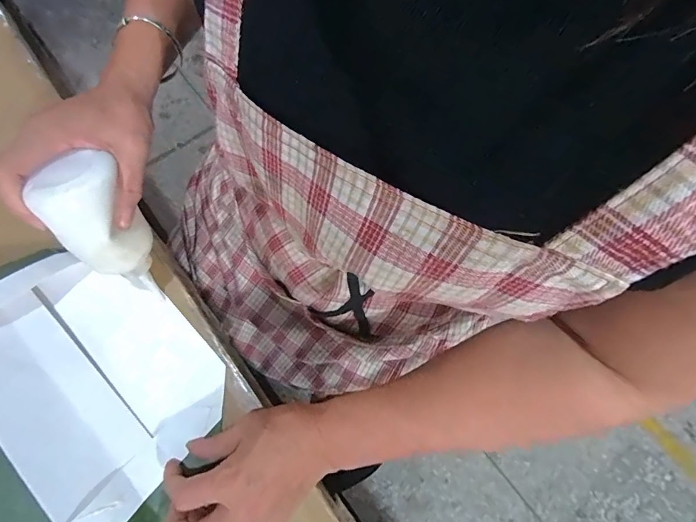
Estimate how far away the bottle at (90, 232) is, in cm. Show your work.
Opposite edges: (80, 149), (157, 296)
Physical size ≈ 12.7 cm
Size in pixels = √((157 - 80)² + (296 - 149)²) = 166 px
Focal length ≈ 370 px
Depth = focal length × physical size / size in pixels = 370 × 12.7 / 166 = 28.3 cm
